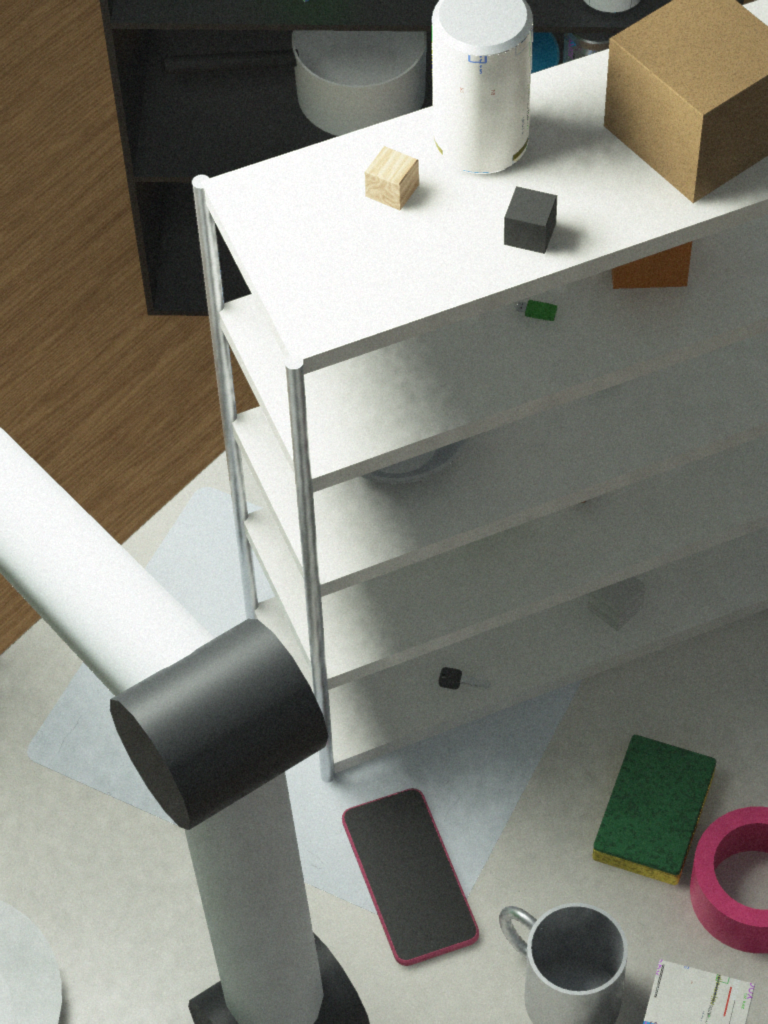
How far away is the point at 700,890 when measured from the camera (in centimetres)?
201.9

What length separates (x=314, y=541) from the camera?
6.041 feet

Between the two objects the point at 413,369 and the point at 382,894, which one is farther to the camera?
the point at 382,894

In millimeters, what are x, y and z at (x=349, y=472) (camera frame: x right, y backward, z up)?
(-24, -1801, 28)

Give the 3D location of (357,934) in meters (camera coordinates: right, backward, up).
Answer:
(-0.021, -2.052, -0.338)

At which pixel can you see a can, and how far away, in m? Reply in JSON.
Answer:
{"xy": [481, 82], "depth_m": 1.688}

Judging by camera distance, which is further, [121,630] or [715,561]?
[715,561]

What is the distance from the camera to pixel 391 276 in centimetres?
171.6

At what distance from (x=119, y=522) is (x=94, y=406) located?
19.1cm

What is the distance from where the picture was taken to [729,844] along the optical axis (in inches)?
81.23

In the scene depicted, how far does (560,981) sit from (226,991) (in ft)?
1.092

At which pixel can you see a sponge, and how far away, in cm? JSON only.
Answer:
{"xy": [654, 809], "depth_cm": 208.2}

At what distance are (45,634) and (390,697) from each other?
0.309 metres

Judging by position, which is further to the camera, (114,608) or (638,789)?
(638,789)

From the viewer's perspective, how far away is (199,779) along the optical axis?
1.520 m

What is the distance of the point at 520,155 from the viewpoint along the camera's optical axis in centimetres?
176.6

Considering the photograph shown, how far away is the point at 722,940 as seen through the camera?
2037 mm

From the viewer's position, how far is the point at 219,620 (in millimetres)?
2223

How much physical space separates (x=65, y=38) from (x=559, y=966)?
2115 mm
